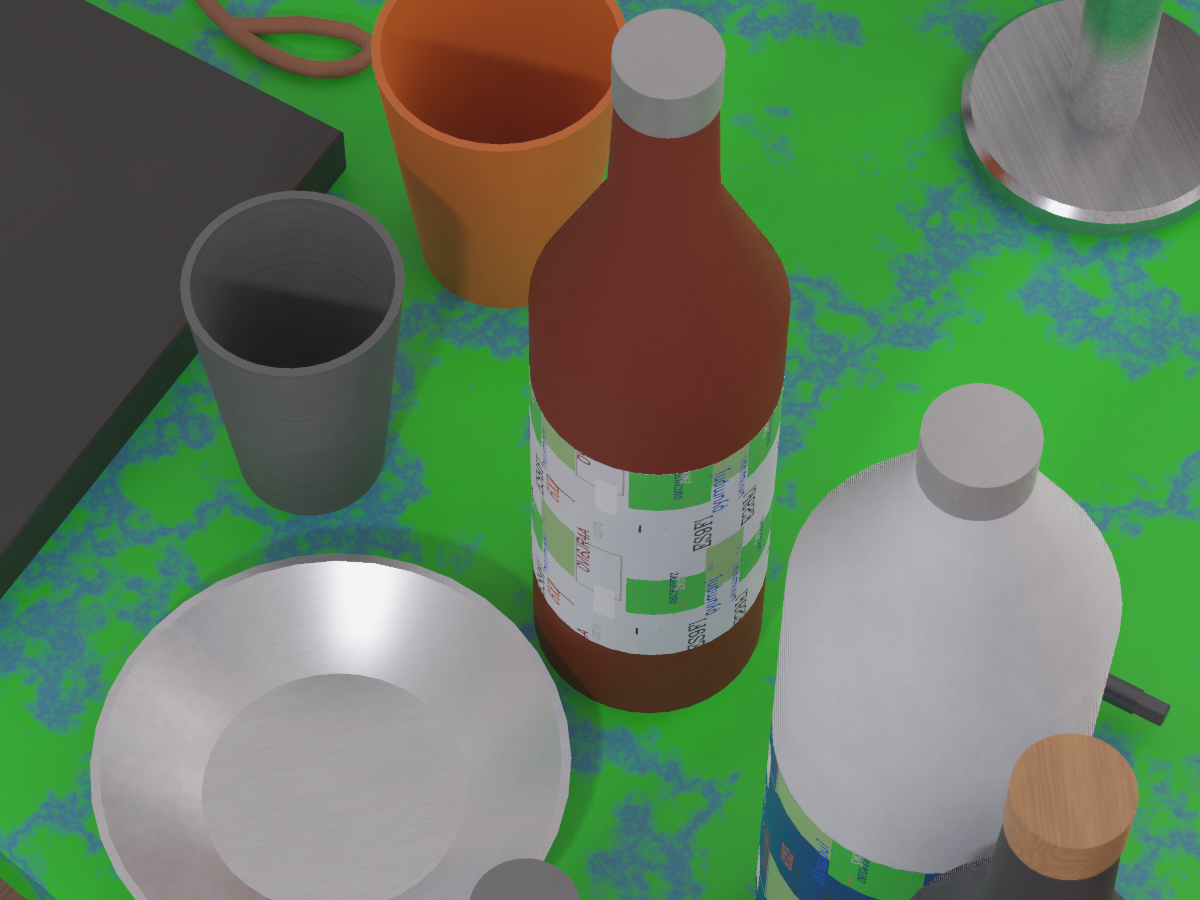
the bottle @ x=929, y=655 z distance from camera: 0.94 m
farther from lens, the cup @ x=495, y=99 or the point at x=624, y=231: the cup @ x=495, y=99
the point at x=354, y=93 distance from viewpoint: 1.35 m
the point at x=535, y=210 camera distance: 1.24 m
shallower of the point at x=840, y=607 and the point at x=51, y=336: the point at x=840, y=607
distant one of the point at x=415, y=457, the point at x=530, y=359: the point at x=415, y=457
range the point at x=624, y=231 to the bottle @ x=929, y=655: 0.16 m
